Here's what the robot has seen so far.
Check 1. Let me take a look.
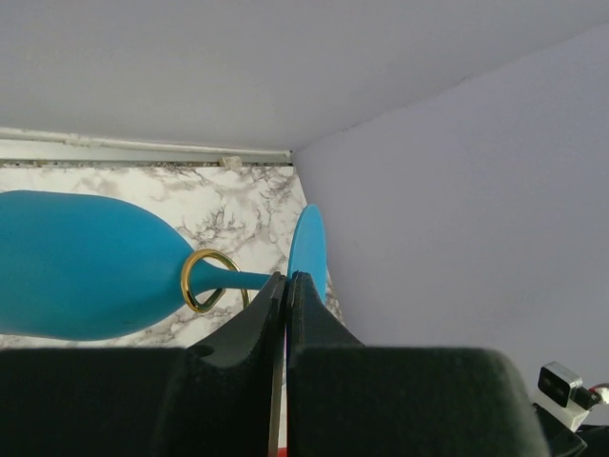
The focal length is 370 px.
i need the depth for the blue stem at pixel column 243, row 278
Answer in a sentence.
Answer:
The blue stem at pixel column 243, row 278 sits 0.151 metres from the camera.
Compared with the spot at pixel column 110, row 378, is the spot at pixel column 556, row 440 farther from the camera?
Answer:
yep
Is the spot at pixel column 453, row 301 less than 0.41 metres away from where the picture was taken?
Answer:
nope
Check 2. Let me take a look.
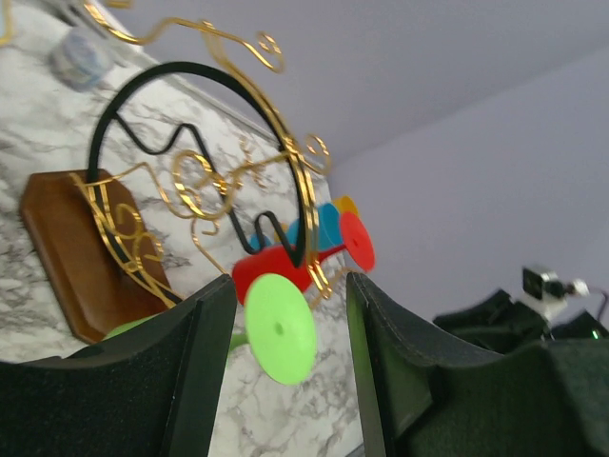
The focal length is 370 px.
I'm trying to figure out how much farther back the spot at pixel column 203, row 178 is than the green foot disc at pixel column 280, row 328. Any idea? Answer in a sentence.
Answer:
Taking the green foot disc at pixel column 280, row 328 as the reference, the spot at pixel column 203, row 178 is farther away by 0.399 metres.
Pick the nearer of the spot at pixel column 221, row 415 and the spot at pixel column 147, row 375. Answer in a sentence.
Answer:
In the depth comparison of the spot at pixel column 221, row 415 and the spot at pixel column 147, row 375, the closer one is the spot at pixel column 147, row 375.
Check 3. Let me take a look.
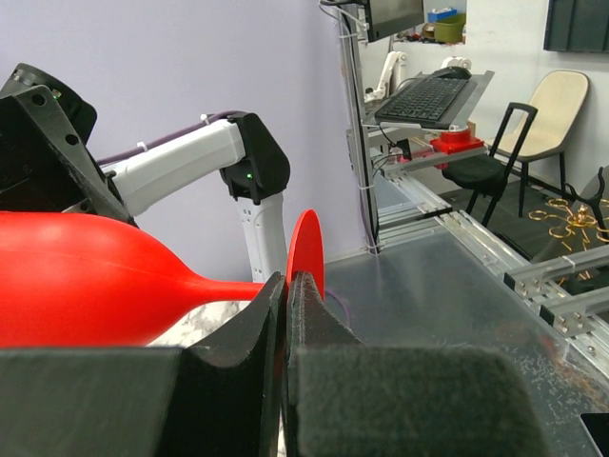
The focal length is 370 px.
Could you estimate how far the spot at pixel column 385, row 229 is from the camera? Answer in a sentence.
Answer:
Along the camera's viewing axis, the spot at pixel column 385, row 229 is 1.075 metres out.
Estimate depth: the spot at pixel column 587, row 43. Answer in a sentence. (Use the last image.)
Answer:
Relative to the camera, the spot at pixel column 587, row 43 sits at a depth of 2.111 metres.
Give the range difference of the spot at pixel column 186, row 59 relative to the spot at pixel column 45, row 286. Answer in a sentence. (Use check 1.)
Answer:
The extra depth of the spot at pixel column 186, row 59 over the spot at pixel column 45, row 286 is 0.227 metres.
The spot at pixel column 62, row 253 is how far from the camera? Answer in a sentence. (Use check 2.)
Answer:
The distance between the lens and the spot at pixel column 62, row 253 is 0.395 metres.
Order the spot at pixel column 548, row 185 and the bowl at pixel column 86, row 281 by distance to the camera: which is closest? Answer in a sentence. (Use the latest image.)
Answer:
In the depth comparison of the spot at pixel column 548, row 185 and the bowl at pixel column 86, row 281, the closer one is the bowl at pixel column 86, row 281.
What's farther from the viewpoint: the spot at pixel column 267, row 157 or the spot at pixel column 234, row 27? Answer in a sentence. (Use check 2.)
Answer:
Between the spot at pixel column 234, row 27 and the spot at pixel column 267, row 157, the one that lies farther from the camera is the spot at pixel column 267, row 157.
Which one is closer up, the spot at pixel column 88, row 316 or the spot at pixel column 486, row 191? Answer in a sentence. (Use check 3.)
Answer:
Between the spot at pixel column 88, row 316 and the spot at pixel column 486, row 191, the one closer to the camera is the spot at pixel column 88, row 316.
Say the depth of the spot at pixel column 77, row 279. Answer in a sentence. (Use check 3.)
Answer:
The distance from the camera to the spot at pixel column 77, row 279 is 0.155 metres.
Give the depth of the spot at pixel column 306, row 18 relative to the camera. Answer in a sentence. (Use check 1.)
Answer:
The distance from the camera to the spot at pixel column 306, row 18 is 0.345 metres.
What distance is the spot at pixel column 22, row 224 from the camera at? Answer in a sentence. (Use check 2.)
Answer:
The camera's distance to the spot at pixel column 22, row 224 comes out to 0.387 metres.
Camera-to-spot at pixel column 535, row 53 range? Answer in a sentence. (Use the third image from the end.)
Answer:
The scene depth at the spot at pixel column 535, row 53 is 0.688 metres.
